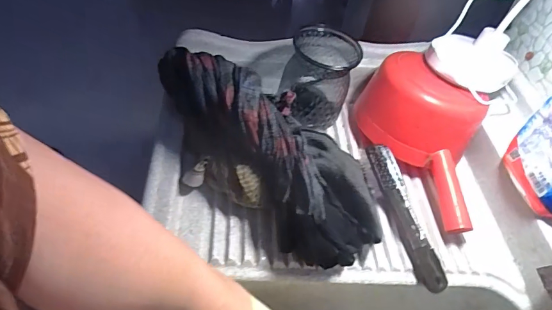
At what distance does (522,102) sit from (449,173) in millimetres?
216

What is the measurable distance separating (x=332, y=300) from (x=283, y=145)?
0.216 m

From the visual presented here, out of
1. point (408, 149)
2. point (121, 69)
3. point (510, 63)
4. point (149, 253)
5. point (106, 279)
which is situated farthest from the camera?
point (121, 69)

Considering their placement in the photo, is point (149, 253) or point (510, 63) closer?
point (149, 253)

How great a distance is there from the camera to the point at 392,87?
527mm

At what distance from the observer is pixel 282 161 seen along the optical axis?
421mm

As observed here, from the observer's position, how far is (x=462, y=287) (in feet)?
1.552

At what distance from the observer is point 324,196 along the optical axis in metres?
0.424

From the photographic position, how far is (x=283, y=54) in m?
0.630

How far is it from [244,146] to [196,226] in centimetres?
11.3

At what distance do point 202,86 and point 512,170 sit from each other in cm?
41.3

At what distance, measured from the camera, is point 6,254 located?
19.0cm

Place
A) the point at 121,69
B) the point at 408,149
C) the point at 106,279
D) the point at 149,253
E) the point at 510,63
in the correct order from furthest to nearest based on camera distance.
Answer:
the point at 121,69, the point at 510,63, the point at 408,149, the point at 149,253, the point at 106,279

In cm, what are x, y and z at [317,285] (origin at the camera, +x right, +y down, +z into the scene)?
(4.9, 15.6, 44.9)

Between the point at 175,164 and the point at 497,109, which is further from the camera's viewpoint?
the point at 497,109

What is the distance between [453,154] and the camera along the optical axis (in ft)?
1.804

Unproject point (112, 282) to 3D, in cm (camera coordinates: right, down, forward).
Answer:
(-10.4, 8.1, 24.0)

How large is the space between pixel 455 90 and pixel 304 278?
32.7 centimetres

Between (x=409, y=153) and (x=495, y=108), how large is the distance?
15.4 centimetres

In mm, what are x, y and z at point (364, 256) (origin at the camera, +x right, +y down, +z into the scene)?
(109, 126, 466)

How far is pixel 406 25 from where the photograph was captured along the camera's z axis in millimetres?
1386

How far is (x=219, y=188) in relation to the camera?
0.471 m
